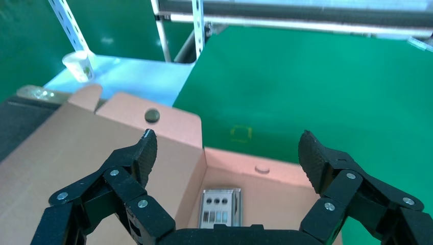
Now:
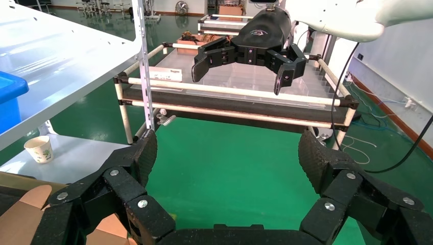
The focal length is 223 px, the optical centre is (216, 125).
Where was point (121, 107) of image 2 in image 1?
[157, 23]
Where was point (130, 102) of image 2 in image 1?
[169, 16]
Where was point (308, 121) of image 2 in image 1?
[400, 28]
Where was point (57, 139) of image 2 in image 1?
[95, 58]
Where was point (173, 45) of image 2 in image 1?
out of view
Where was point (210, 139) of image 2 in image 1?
[277, 47]
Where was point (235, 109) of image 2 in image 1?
[299, 18]
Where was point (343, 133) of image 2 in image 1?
out of view
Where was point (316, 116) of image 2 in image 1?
[414, 19]
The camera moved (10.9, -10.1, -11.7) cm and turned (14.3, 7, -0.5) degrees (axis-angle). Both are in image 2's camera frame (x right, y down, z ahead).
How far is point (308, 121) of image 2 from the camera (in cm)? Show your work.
In image 1: (400, 28)
Lens distortion: small
With the camera's turn undone = (400, 28) rotated by (-14.3, -7, 0.5) degrees = (349, 95)
Disparity in x = 349 - 308 = 41 px
Pixels from centre = 349 - 216 = 133 px
Depth = (focal length * move right - pixels from centre * move ahead) / disparity = (223 * 10.9 - 133 * (-11.7)) / 41 = (2430.7 - (-1556.1)) / 41 = 3986.8 / 41 = 97.2 cm
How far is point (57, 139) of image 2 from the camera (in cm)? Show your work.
In image 1: (95, 58)
Lens distortion: small
With the camera's turn undone = (95, 58) rotated by (-14.3, -7, 0.5) degrees = (64, 112)
Disparity in y = 112 - 139 = -27 px
Pixels from centre = 112 - 125 = -13 px
Depth = (focal length * move down - pixels from centre * move ahead) / disparity = (223 * (-10.1) - (-13) * (-11.7)) / (-27) = (-2252.3 - 152.1) / (-27) = -2404.4 / (-27) = 89.1 cm
